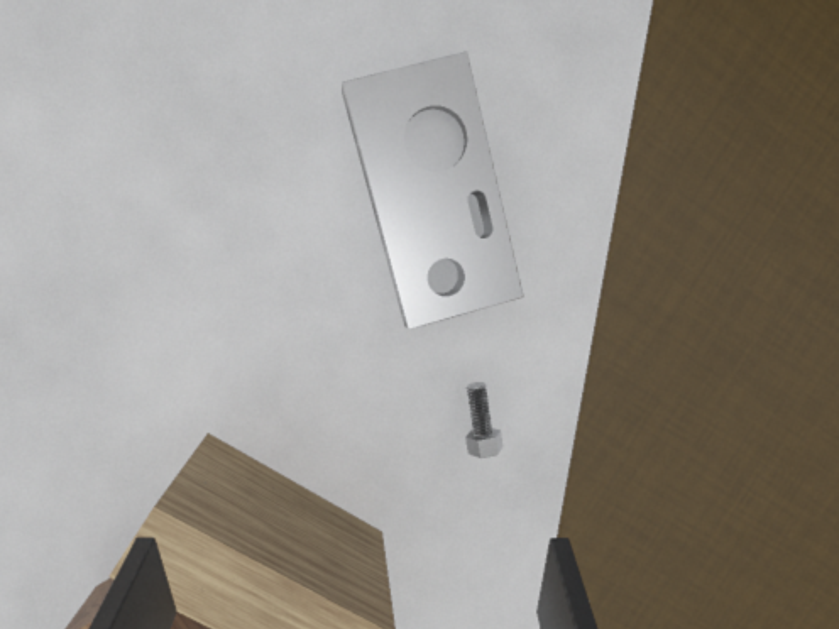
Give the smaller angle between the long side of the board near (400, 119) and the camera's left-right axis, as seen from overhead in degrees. 75 degrees.
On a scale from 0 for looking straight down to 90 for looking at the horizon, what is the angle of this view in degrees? 10 degrees.
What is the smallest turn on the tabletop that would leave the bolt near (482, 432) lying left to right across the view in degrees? 81 degrees.
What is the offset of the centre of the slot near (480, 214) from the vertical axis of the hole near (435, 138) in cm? 3.1 centimeters.
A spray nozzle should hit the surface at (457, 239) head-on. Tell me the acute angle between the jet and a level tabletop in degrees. 90 degrees.
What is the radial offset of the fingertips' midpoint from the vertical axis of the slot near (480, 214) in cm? 9.3 centimeters.
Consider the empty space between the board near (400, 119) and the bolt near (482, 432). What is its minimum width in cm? 2.9 centimeters.
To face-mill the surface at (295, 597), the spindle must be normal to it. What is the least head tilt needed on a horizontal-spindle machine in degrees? 90 degrees.
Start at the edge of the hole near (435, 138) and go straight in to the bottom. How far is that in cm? 0.6 centimeters.
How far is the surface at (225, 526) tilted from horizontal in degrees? 90 degrees.
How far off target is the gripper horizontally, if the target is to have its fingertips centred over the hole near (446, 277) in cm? 6.8 centimeters.
